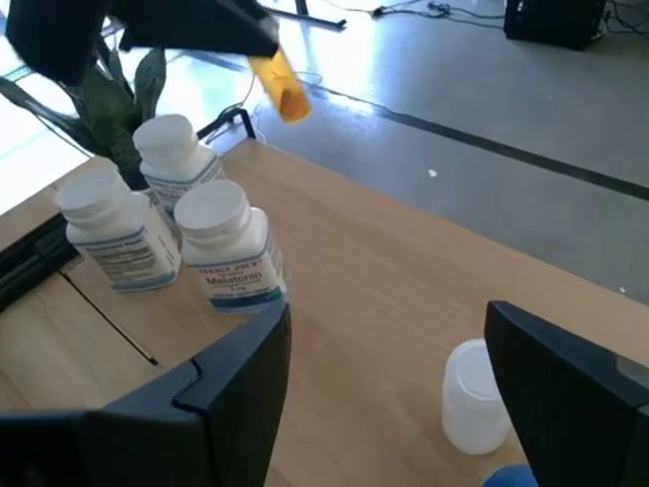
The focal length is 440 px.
If the small orange bottle at column 280, row 81 were nudged slightly to the left in the image, would the gap between it and the small white bottle at column 473, row 398 in the photo shrink?
=> No.
Is it accurate to tell a viewer of this photo that the small white bottle at column 473, row 398 sits on the right side of the small orange bottle at column 280, row 81?
=> Yes.
